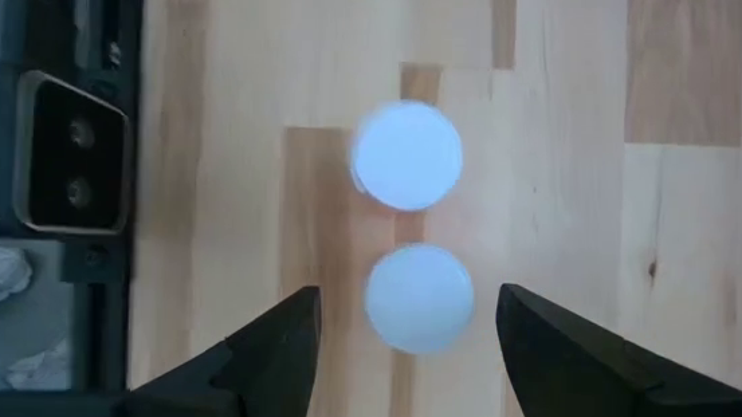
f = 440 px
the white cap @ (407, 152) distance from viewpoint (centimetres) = 10.4
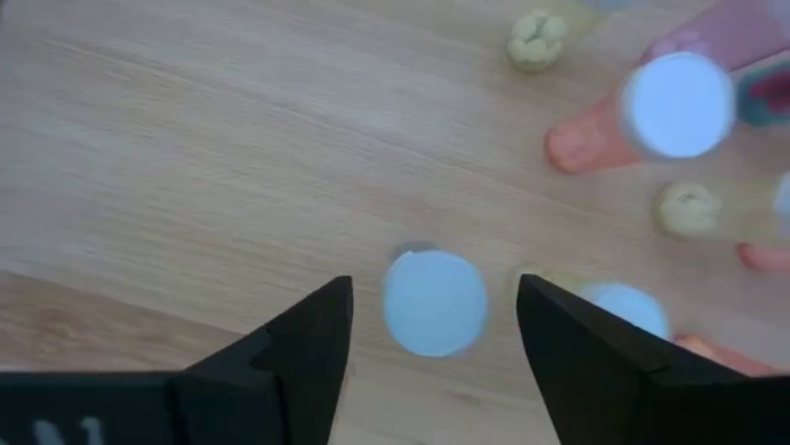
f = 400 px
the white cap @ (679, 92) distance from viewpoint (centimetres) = 9.7
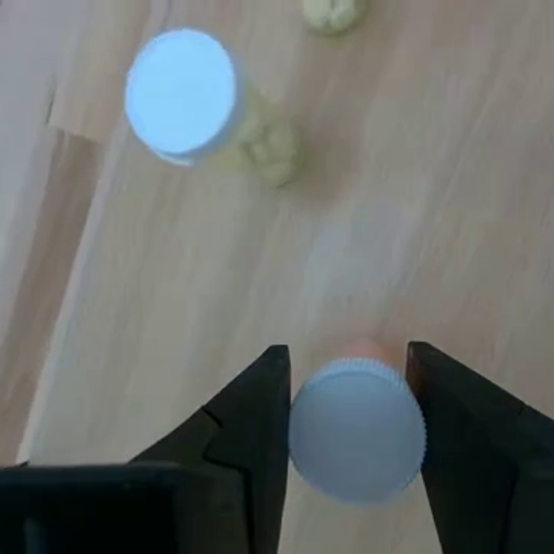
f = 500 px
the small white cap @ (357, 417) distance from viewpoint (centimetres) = 9.1
